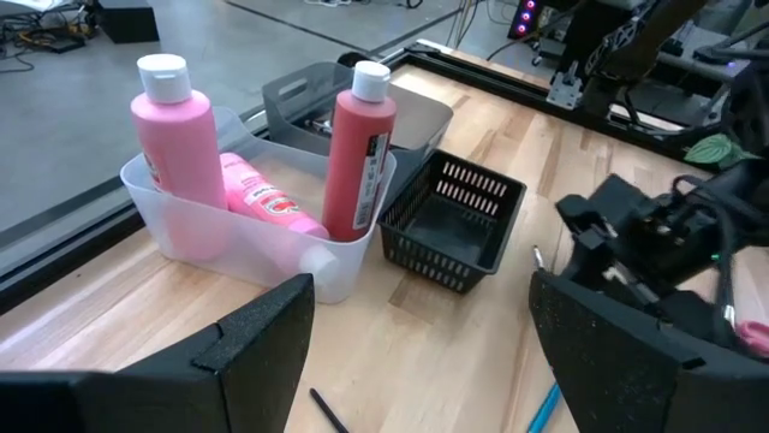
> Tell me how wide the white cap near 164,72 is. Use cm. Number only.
2.7
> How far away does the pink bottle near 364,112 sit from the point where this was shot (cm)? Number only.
29.7
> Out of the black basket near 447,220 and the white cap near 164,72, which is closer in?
white cap
